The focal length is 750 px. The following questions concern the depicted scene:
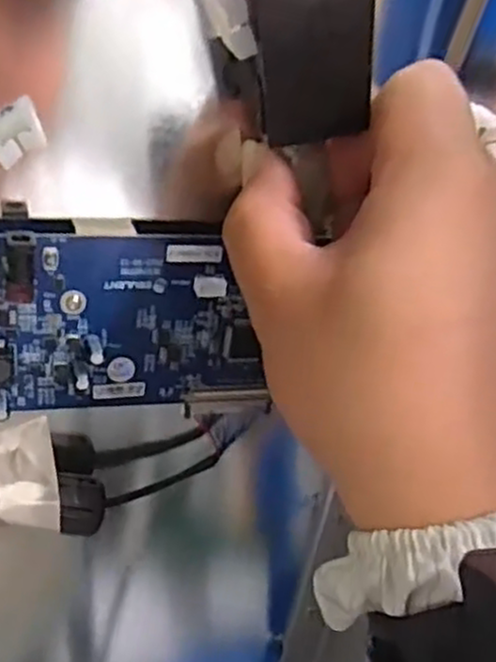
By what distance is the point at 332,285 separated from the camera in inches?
8.24

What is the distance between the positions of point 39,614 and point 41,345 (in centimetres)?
49.9

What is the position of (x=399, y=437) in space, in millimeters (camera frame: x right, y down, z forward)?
(39, 28, 197)

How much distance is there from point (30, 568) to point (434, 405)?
53.8 cm

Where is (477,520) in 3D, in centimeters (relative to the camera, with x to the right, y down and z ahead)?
(5.7, 4.8, 19.0)

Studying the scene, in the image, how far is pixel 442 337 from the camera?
0.654ft

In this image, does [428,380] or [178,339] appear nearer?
[428,380]

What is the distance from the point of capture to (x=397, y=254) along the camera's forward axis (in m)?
0.200

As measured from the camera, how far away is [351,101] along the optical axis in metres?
0.232

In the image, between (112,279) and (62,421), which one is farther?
(62,421)

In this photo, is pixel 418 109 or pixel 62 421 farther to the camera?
pixel 62 421

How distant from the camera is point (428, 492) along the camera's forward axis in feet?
0.637

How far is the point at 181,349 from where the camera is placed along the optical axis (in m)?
0.282

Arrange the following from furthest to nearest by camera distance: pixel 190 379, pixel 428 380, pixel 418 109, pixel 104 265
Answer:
pixel 190 379
pixel 104 265
pixel 418 109
pixel 428 380

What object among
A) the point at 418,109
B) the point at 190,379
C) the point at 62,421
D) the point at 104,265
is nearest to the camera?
the point at 418,109

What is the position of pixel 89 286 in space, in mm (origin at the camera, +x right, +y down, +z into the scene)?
(-55, -15, 259)

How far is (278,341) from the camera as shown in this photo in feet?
0.724

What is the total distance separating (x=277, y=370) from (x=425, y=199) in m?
0.059

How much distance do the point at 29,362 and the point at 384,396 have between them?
13.0 cm

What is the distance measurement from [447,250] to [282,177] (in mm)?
63

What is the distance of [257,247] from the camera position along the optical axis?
0.228 meters

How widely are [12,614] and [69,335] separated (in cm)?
46.0

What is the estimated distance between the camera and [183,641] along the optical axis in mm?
973
